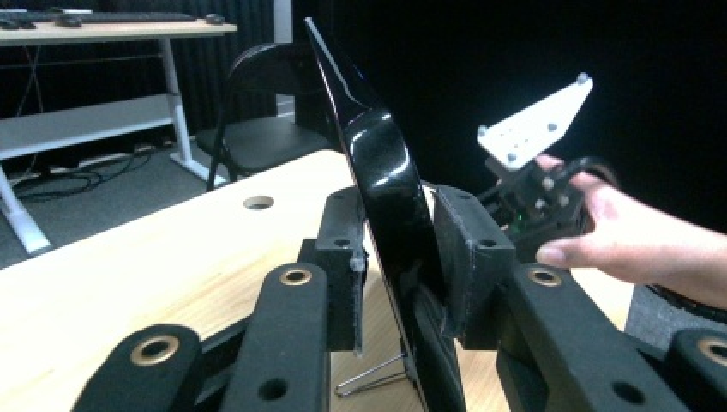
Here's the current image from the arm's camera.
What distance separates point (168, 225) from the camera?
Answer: about 0.531 metres
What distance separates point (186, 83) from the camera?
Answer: about 2.081 metres
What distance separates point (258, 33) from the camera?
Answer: about 2.322 metres
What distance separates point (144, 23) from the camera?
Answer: about 1.439 metres
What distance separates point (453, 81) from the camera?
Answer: about 0.977 metres
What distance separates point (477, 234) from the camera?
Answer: about 0.079 metres
